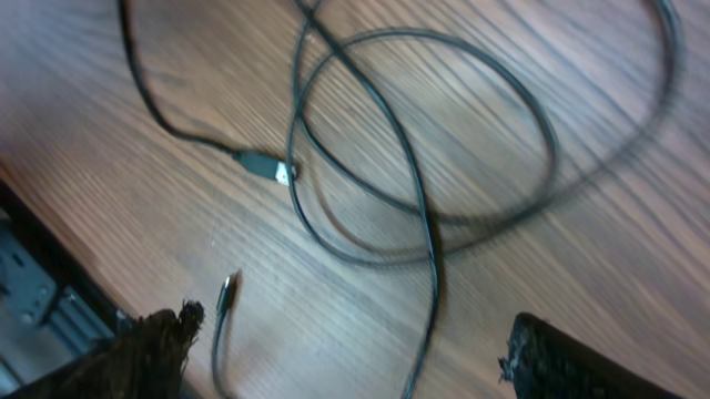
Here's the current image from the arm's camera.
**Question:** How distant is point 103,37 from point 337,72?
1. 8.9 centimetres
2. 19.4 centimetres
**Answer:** 2

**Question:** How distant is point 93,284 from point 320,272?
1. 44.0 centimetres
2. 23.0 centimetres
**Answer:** 2

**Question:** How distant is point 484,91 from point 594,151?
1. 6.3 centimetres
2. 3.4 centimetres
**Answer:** 1

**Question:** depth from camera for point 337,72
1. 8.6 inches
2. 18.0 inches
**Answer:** 1

